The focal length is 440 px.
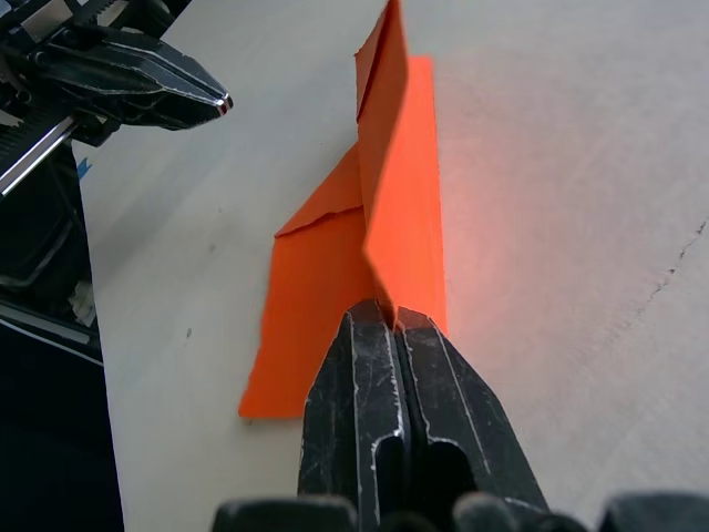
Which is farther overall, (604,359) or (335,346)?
(604,359)

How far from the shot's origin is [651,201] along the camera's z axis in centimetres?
11.0

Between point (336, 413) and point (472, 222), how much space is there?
0.09 meters

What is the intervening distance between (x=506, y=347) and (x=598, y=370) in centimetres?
2.2

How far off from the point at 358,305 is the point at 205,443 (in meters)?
0.09

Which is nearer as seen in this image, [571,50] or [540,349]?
[540,349]

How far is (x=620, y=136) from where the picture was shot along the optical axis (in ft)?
0.40

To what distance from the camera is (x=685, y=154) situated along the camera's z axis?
0.363ft

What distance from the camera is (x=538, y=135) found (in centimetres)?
13.9

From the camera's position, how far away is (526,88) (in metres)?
0.15

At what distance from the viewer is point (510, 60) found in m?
0.16

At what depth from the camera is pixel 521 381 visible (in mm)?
108

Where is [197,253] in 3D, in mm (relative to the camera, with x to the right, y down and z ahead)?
(-74, -5, 204)

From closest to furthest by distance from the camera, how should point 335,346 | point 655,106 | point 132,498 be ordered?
point 335,346
point 655,106
point 132,498

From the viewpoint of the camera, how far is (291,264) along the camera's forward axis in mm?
162

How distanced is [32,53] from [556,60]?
0.597ft

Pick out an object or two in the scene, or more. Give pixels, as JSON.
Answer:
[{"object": "paper", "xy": [401, 166]}]

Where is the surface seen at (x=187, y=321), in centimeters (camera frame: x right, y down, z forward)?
(-7.0, 2.4, 18.1)
